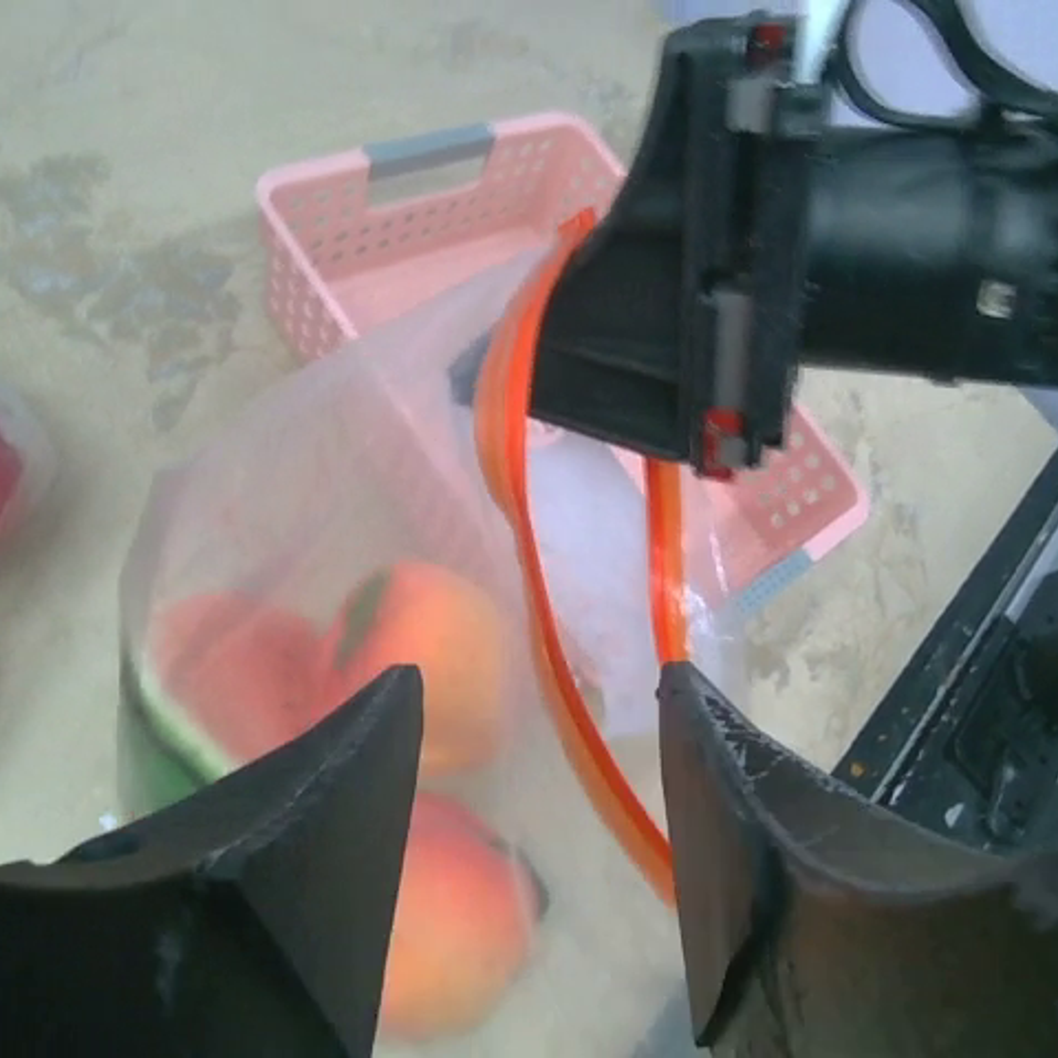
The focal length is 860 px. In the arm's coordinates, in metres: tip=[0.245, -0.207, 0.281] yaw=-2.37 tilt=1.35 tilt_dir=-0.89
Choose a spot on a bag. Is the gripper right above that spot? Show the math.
Bag: at (563, 920)
Where the gripper would land: (335, 875)
Offset right in the picture ≈ 0.104 m
Offset up in the picture ≈ -0.015 m
Picture right, in the arm's axes = (cos(yaw), sin(yaw)) = (cos(-2.37), sin(-2.37)) = (-0.717, -0.697)
Picture up, in the arm's axes = (-sin(yaw), cos(yaw)) = (0.697, -0.717)
Move = offset right × picture right + offset up × picture up = 0.104 × (-0.717, -0.697) + (-0.015) × (0.697, -0.717) = (-0.085, -0.062) m
Target = tip + move = (0.245, -0.207) + (-0.085, -0.062) = (0.160, -0.269) m
Distance to move = √((-0.085)² + (-0.062)²) = 0.105 m
Lined up (within 0.02 m)? 0.105 ≥ 0.02, so no
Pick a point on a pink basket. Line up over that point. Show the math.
Pink basket: at (371, 230)
Where the gripper would land: (335, 875)
Offset right in the picture ≈ -0.031 m (as if seen from straight overhead; perspective puts the point's pixel right of the landing spot)
Offset up in the picture ≈ 0.322 m
Picture right, in the arm's axes = (cos(yaw), sin(yaw)) = (cos(-2.37), sin(-2.37)) = (-0.717, -0.697)
Picture up, in the arm's axes = (-sin(yaw), cos(yaw)) = (0.697, -0.717)
Move = offset right × picture right + offset up × picture up = -0.031 × (-0.717, -0.697) + 0.322 × (0.697, -0.717) = (0.247, -0.209) m
Target = tip + move = (0.245, -0.207) + (0.247, -0.209) = (0.492, -0.416) m
Distance to move = √(0.247² + (-0.209)²) = 0.324 m
Lined up before the move (within 0.02 m)? 0.324 ≥ 0.02, so no
